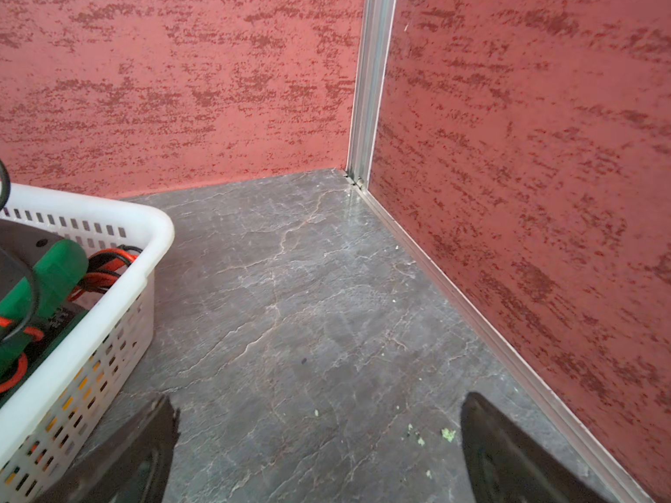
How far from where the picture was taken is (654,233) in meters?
0.219

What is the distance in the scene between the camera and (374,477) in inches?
7.75

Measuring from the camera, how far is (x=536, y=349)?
0.315m

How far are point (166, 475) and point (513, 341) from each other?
35.2 cm

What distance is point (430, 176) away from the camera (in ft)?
1.327

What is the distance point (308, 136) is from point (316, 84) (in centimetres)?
7.6

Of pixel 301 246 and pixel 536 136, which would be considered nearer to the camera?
pixel 536 136

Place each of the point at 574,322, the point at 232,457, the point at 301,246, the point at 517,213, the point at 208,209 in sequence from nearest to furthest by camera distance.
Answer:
the point at 232,457 < the point at 574,322 < the point at 517,213 < the point at 301,246 < the point at 208,209

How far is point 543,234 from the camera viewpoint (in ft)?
0.940

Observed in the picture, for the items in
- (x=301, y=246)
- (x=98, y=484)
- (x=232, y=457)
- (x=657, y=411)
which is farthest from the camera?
(x=301, y=246)

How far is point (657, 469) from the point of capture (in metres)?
0.246

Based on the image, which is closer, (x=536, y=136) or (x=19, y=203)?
(x=19, y=203)

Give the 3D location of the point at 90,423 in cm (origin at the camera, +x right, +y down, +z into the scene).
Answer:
(-16.4, 10.7, 18.4)

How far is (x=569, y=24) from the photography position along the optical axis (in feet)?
0.774

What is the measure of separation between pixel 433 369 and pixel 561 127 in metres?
0.215

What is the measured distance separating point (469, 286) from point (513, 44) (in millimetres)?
240

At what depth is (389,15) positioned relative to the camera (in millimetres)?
406

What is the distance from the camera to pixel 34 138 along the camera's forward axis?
342 millimetres

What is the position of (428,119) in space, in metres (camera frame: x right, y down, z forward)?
(0.119, -0.160, 0.388)

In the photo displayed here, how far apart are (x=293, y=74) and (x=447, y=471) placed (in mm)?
464

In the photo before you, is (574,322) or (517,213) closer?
(574,322)

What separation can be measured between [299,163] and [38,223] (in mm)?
371

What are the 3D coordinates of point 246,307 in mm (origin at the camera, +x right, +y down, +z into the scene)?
(-89, 51, 283)
